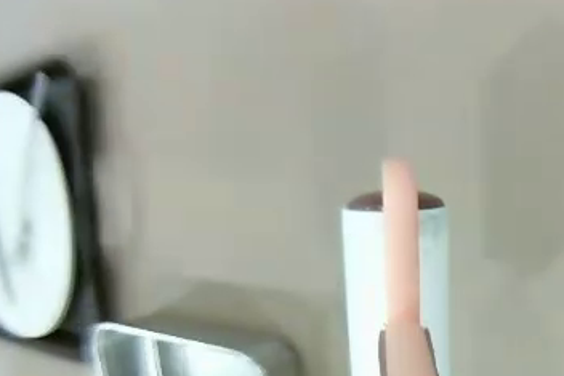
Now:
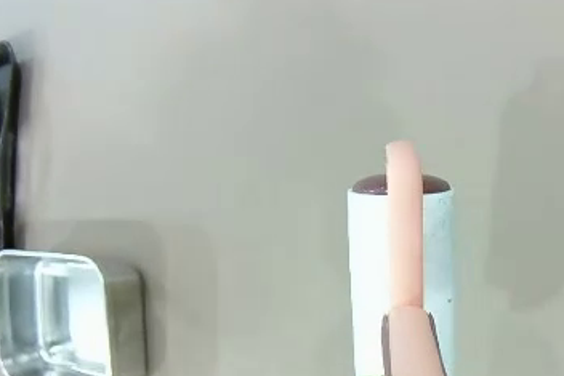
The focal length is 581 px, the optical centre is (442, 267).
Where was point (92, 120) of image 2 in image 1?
[201, 163]
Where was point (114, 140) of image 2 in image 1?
[237, 191]
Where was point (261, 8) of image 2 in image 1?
[440, 49]
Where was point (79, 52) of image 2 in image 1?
[169, 73]
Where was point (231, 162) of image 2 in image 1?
hidden
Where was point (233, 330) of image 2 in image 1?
out of view
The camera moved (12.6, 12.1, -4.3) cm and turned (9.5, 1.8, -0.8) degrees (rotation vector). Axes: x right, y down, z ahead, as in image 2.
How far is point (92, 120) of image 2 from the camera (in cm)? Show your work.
In image 1: (201, 163)
Lens distortion: too large to triangulate
Estimated depth: about 45.4 cm
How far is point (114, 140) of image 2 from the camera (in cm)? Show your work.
In image 1: (237, 191)
Lens distortion: too large to triangulate
Estimated depth: about 44.7 cm
